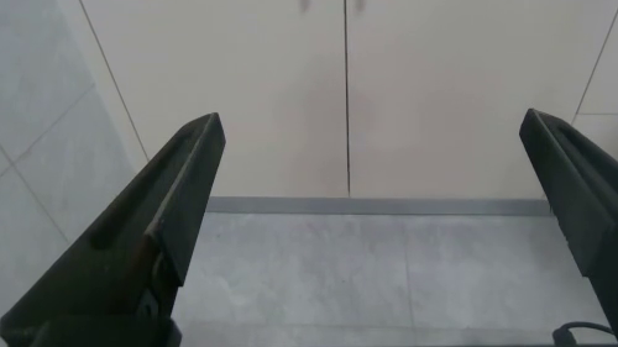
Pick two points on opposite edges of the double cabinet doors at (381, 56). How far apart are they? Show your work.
Actual size ≈ 82.1 cm
Edge pixels: (105, 56), (597, 56)
Size in pixels = 597 - 105 = 492 px
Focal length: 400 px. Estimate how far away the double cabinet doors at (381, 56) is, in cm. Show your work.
Depth = focal length · actual size / size in pixels = 400 · 82.1 / 492 = 66.7 cm
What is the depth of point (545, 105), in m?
0.712
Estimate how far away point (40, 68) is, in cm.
59.7
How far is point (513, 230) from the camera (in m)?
0.942
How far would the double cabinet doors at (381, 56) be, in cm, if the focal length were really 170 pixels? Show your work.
Depth = focal length · actual size / size in pixels = 170 · 82.1 / 492 = 28.4 cm
